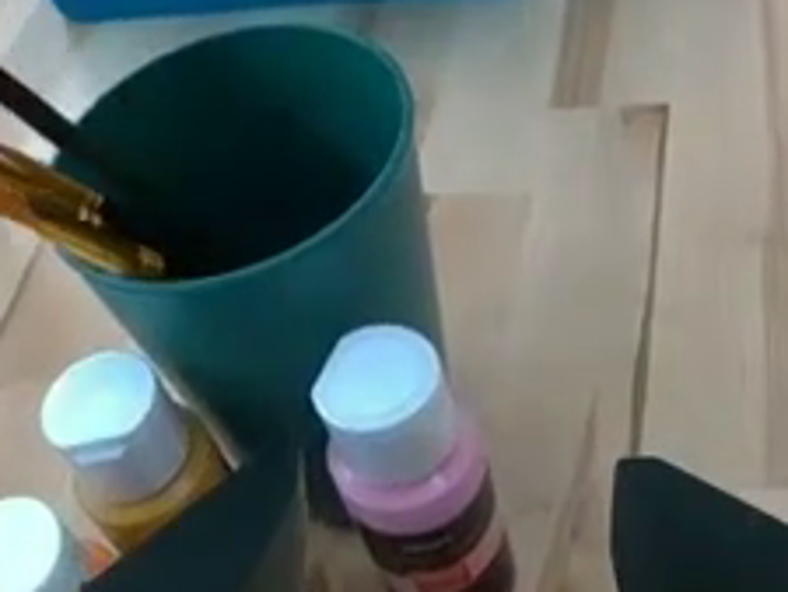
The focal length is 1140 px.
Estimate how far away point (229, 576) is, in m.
0.078
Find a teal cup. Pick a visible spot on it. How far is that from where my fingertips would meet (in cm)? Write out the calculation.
Where the fingertips would meet: pixel (462, 500), depth ≈ 11.0 cm
Teal cup: pixel (257, 127), depth ≈ 29.4 cm
Ahead = object depth − fingertip depth = 29.4 − 11.0 = 18.4 cm
Right of the fingertips ≈ -3.6 cm
Down from the fingertips ≈ -6.4 cm
Total distance = √(ahead² + right² + down²) = √(18.4² + (-3.6)² + (-6.4)²) = 19.8 cm
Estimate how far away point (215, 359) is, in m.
0.250
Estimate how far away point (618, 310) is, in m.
0.350
